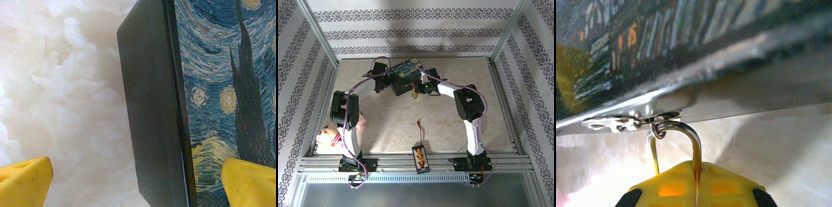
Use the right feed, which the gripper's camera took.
- lens-to-spot at pixel <779, 151> distance: 9.3 cm.
- depth to the little padlock seen at <694, 140>: 8.8 cm.
- the spot at pixel <618, 196> camera distance: 18.6 cm.
- depth to the spot at pixel <813, 104>: 8.6 cm.
